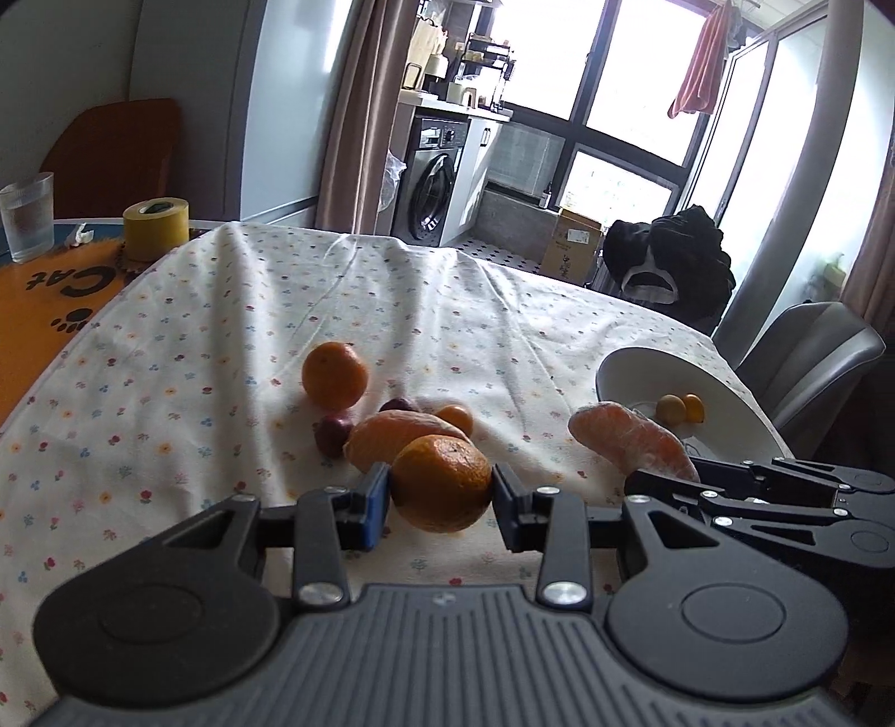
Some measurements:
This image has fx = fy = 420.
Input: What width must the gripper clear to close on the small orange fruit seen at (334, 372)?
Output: About 4.0 cm, judging by the image.
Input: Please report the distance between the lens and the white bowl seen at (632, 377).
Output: Approximately 33.4 cm.
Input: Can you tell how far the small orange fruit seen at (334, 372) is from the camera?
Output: 24.5 cm or so.
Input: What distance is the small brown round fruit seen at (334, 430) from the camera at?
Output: Looks like 22.2 cm.
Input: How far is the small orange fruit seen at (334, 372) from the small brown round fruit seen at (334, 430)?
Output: I get 4.0 cm.
